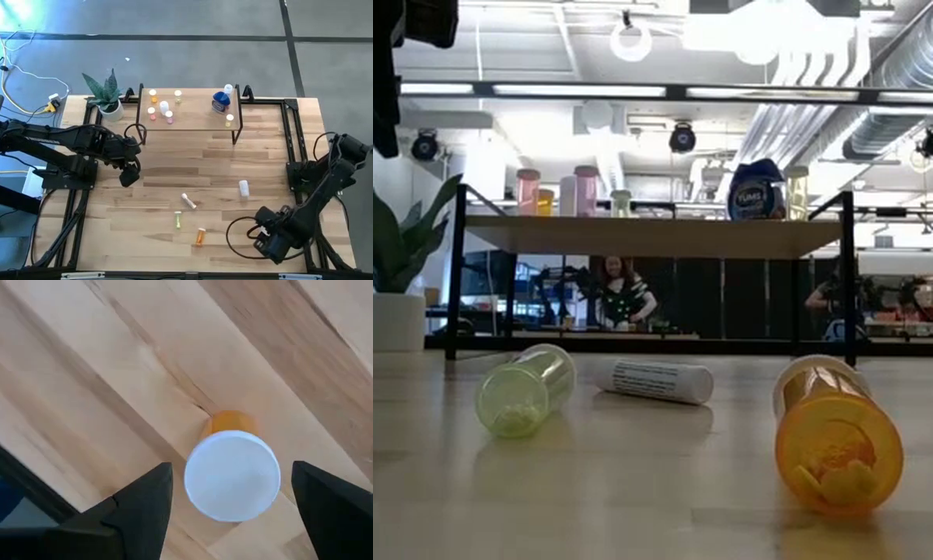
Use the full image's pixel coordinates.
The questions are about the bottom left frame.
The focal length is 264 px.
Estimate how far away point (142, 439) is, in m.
0.191
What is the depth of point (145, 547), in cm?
7.3
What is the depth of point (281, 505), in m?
0.202
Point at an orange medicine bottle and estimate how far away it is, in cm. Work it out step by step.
Position in the image: (232, 475)
Edge pixels: (209, 517), (257, 434)
Size in the image = sqrt((257 - 209)**2 + (517 - 434)**2) = 96 px
Actual size ~ 4.6 cm
Depth = focal length * actual size / size in the image = 264 * 4.6 / 96 = 12.6 cm
